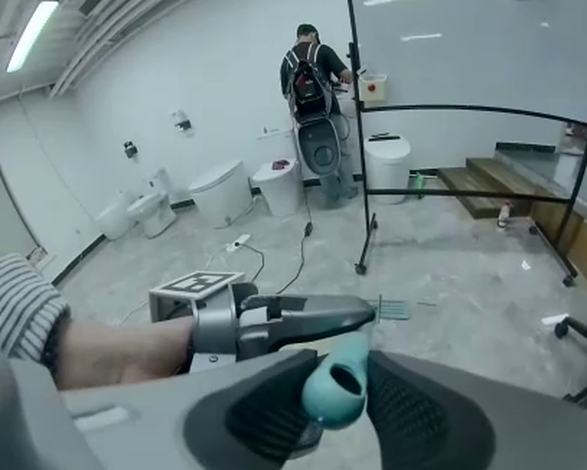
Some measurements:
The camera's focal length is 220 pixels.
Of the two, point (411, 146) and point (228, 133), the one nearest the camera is point (411, 146).
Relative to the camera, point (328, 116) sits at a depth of 157cm.
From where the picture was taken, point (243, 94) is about 218cm away.
